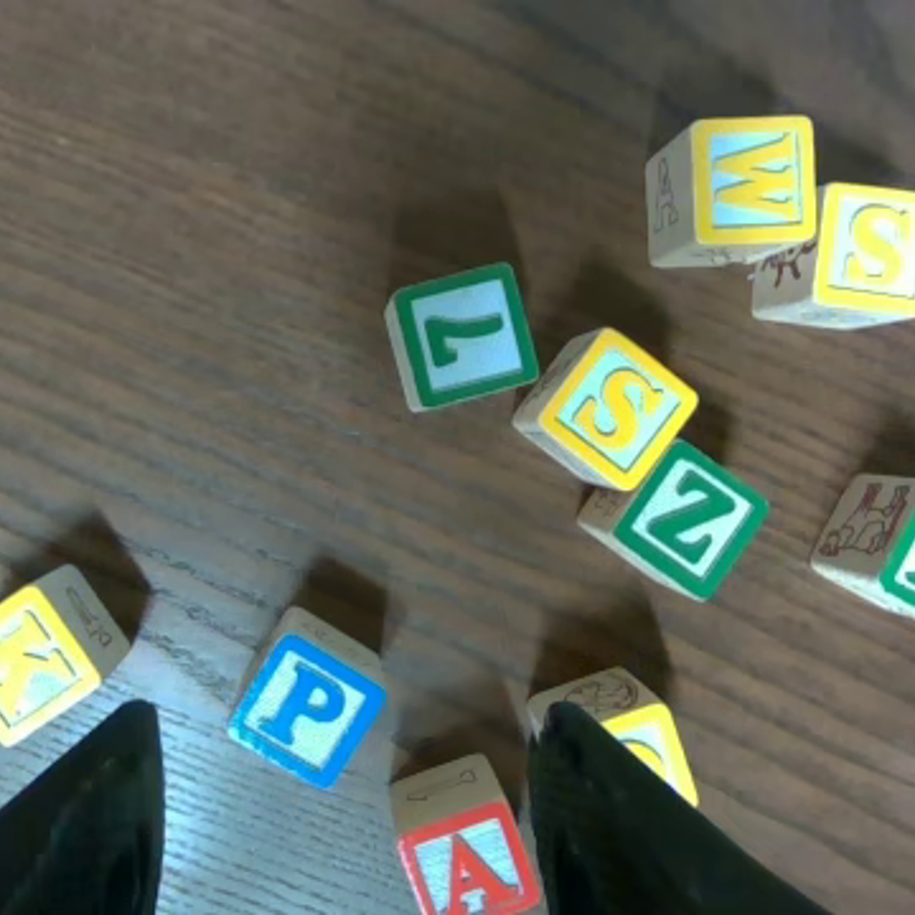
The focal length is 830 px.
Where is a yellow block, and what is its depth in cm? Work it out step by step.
Pixel: (621, 407)
Edges: (581, 458), (656, 361)
Size in the image = √((656 - 581)² + (458 - 361)²) = 123 px
Real size ≈ 3.0 cm
Depth = focal length × real size / size in the image = 830 × 3.0 / 123 = 20.2 cm
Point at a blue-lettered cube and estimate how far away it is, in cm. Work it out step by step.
Pixel: (316, 687)
Edges: (252, 664), (365, 732)
Size in the image = √((365 - 252)² + (732 - 664)²) = 132 px
Real size ≈ 3.2 cm
Depth = focal length × real size / size in the image = 830 × 3.2 / 132 = 20.1 cm
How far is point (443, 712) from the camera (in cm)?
23.3
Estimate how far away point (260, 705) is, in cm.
20.1
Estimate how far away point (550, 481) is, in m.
0.23
